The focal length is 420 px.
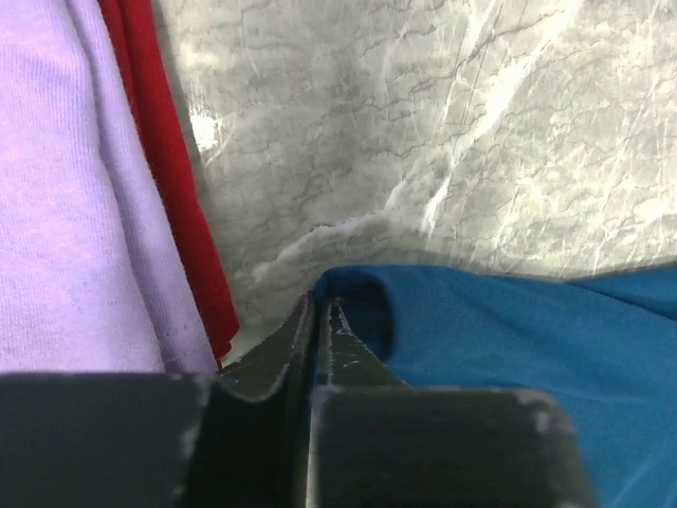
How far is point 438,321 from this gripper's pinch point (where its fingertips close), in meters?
0.047

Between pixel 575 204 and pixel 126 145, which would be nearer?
pixel 126 145

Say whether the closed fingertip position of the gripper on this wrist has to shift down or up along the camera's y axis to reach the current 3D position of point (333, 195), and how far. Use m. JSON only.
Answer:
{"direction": "up", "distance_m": 0.039}

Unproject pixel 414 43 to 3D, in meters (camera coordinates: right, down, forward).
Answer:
(0.024, -0.067, 0.130)

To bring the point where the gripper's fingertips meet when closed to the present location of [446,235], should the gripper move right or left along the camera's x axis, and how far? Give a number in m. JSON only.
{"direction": "right", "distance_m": 0.047}

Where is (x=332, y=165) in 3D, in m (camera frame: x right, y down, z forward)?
(-0.001, -0.030, 0.138)

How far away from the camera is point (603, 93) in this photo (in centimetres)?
14.7

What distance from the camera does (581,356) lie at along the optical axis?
180 mm

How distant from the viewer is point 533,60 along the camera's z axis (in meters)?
0.139

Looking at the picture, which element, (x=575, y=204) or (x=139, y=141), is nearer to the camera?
(x=139, y=141)

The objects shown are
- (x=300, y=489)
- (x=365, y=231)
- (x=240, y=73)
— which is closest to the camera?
(x=300, y=489)

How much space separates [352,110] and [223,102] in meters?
0.040

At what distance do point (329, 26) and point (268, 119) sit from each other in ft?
0.108

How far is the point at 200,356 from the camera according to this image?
0.361 feet

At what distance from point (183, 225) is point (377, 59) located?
0.079m

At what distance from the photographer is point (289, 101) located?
0.422ft

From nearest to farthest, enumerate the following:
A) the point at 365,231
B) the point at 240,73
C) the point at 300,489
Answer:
1. the point at 300,489
2. the point at 240,73
3. the point at 365,231

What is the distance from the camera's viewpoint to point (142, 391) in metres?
0.033

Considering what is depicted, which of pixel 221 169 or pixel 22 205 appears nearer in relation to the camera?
pixel 22 205

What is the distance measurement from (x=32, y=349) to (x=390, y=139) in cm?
11.5

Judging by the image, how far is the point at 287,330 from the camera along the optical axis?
0.108m

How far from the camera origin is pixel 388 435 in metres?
0.031

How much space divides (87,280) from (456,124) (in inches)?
4.72

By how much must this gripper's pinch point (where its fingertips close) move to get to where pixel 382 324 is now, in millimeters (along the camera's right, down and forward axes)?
(23, 8, 8)

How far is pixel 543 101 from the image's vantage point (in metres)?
0.144

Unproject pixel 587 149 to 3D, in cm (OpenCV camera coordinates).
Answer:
(9.4, -4.0, 15.4)

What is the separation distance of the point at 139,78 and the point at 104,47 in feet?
0.057
